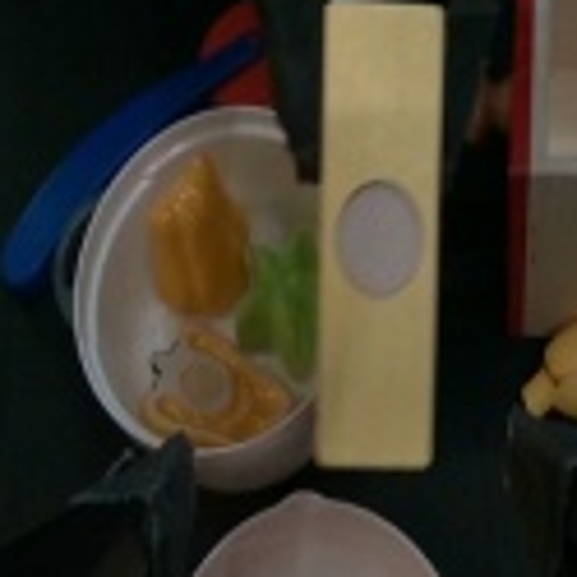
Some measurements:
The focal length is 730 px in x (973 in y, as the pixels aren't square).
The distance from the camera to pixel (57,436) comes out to thirty-five centimetres.
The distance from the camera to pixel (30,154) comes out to forty-three centimetres.
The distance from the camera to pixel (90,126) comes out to forty-three centimetres.
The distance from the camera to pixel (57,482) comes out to thirty-four centimetres.
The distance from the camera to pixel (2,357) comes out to thirty-seven centimetres.
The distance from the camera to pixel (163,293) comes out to thirty-three centimetres.
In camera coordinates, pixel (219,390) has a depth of thirty-one centimetres.
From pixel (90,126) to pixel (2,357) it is twelve centimetres.
